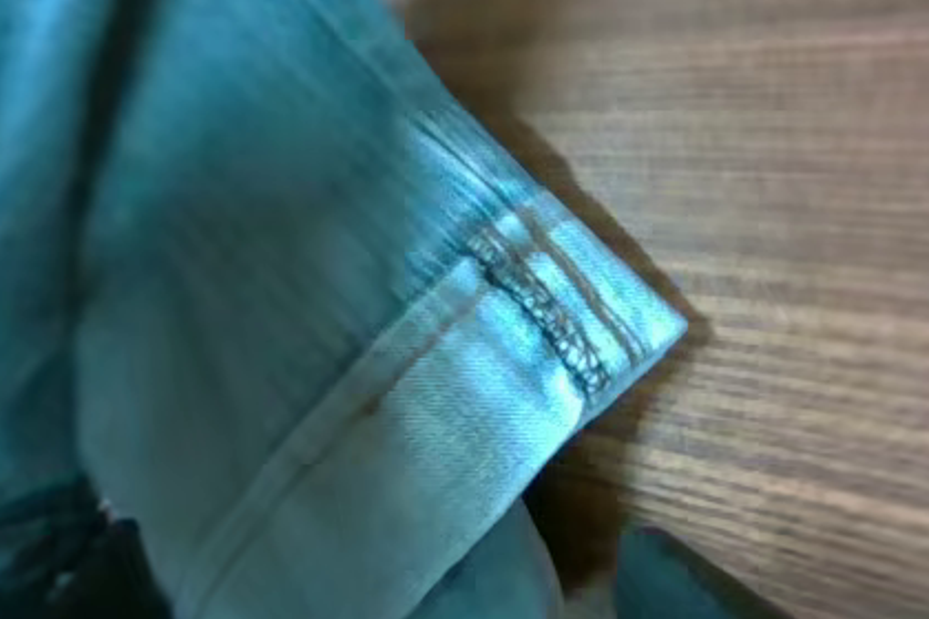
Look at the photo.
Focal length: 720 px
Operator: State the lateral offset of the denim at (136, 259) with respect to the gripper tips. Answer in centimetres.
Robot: Left: 6.3 centimetres.
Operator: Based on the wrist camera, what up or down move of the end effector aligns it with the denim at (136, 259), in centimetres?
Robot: Up: 0.7 centimetres.
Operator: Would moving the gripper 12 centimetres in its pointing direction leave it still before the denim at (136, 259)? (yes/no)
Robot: No.
